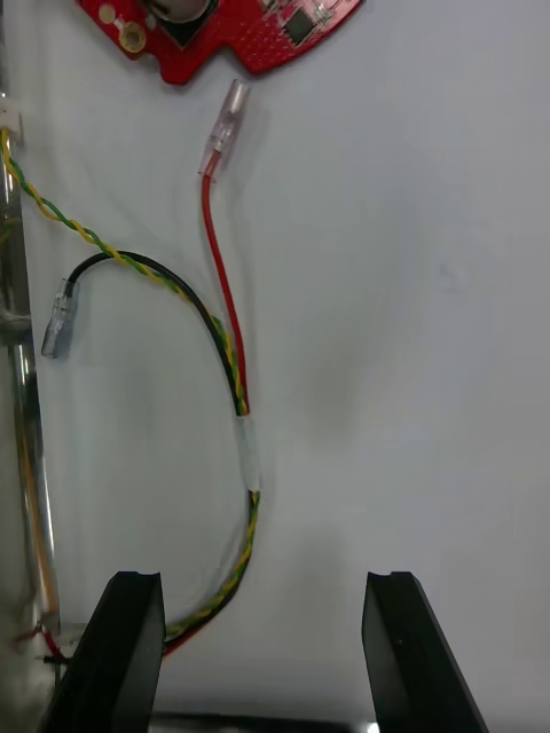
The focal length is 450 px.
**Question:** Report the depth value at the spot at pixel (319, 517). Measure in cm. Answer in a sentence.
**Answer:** The spot at pixel (319, 517) appears at a camera distance of 14.0 cm.

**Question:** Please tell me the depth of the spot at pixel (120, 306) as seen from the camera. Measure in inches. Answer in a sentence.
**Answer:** Along the camera's viewing axis, the spot at pixel (120, 306) is 5.0 in out.

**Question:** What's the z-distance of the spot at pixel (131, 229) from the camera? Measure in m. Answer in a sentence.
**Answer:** From the viewpoint of this photo, the spot at pixel (131, 229) is 0.121 m away.

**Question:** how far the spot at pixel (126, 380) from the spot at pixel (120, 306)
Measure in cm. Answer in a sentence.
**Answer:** The real-world distance between the spot at pixel (126, 380) and the spot at pixel (120, 306) is approximately 2.2 cm.

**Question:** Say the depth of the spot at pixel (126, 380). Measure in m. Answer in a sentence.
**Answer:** From where the picture was taken, the spot at pixel (126, 380) is about 0.132 m away.

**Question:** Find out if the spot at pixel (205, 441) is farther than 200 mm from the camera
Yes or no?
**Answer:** No.

